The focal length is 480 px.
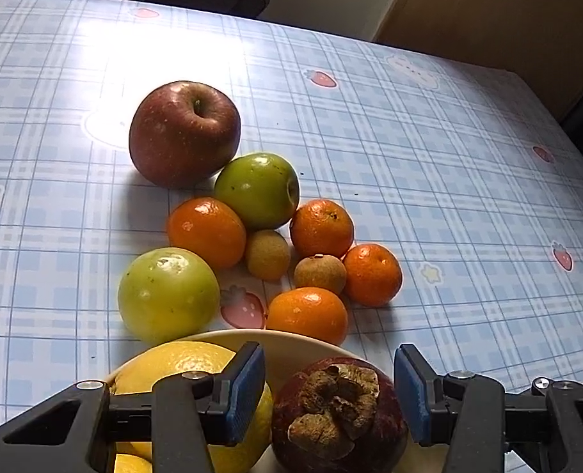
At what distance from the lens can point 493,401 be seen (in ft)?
0.275

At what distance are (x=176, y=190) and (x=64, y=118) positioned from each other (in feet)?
0.326

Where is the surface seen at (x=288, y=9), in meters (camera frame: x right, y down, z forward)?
(-0.017, -0.646, 1.257)

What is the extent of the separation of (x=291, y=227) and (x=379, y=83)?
24.1 cm

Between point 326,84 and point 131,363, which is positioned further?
point 326,84

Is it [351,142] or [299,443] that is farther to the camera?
[351,142]

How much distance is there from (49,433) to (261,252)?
7.25 inches

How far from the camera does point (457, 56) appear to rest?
637mm

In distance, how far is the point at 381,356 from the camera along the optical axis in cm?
26.3

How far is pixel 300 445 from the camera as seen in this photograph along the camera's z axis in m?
0.163

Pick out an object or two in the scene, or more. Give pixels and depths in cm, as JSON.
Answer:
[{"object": "red apple", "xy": [183, 134], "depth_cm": 24.7}, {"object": "mangosteen", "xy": [338, 425], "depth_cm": 16.2}]

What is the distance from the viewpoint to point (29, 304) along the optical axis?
0.703ft

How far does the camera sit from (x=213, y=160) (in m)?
0.263

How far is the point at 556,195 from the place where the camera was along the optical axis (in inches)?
17.38

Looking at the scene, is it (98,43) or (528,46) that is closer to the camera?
(98,43)

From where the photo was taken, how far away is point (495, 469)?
62 mm

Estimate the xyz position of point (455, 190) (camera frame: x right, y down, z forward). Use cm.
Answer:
(13.7, -3.9, 38.1)

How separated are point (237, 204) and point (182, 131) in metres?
0.050
